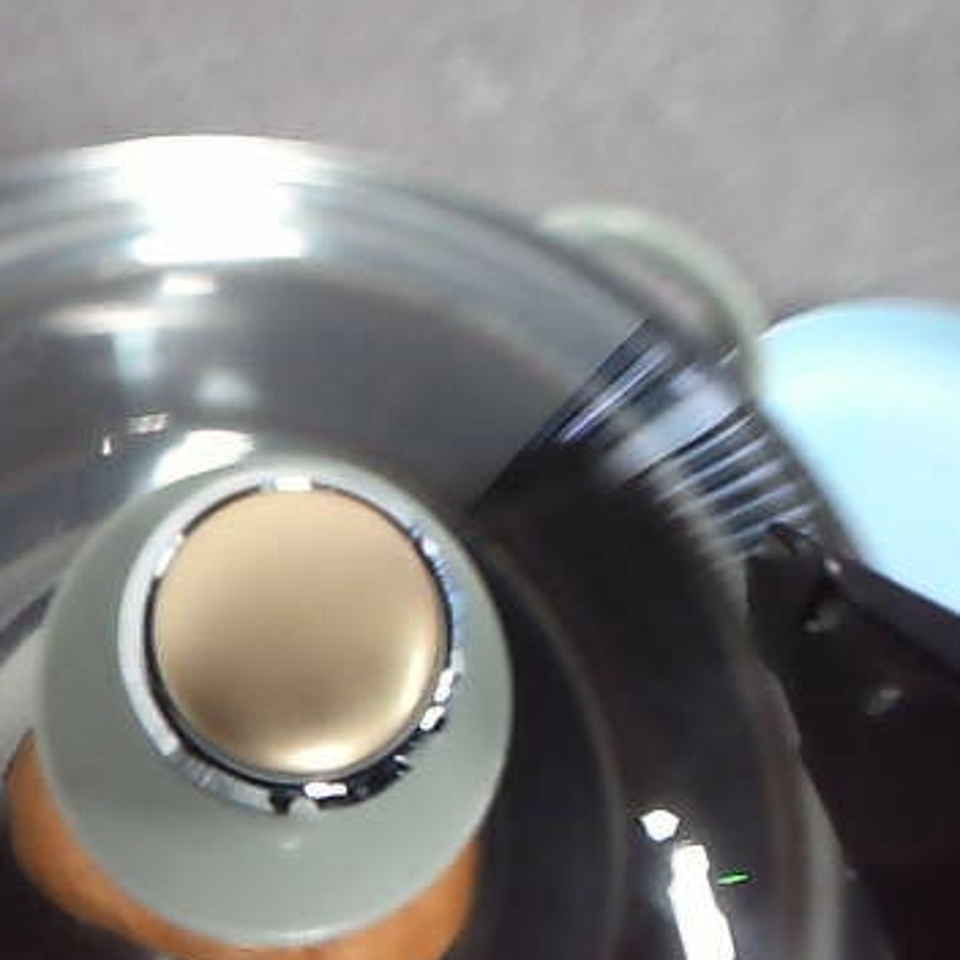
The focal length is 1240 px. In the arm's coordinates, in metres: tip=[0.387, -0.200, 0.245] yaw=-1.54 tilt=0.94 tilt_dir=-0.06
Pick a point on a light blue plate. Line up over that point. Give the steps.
Light blue plate: at (950, 456)
Going straight down, the gripper lands at: (311, 736)
Error right in the image ≈ 0.231 m
Error up in the image ≈ 0.145 m
Image right, in the arm's axes = (cos(yaw), sin(yaw)) = (cos(-1.54), sin(-1.54)) = (0.031, -1.000)
Image up, in the arm's axes = (-sin(yaw), cos(yaw)) = (1.000, 0.031)
Move = error right × image right + error up × image up = 0.231 × (0.031, -1.000) + 0.145 × (1.000, 0.031) = (0.152, -0.227) m
New position = tip + move = (0.387, -0.200) + (0.152, -0.227) = (0.539, -0.427) m
Length of the move = √(0.152² + (-0.227)²) = 0.273 m
Lined up before moving (within 0.02 m)? 0.273 ≥ 0.02, so no
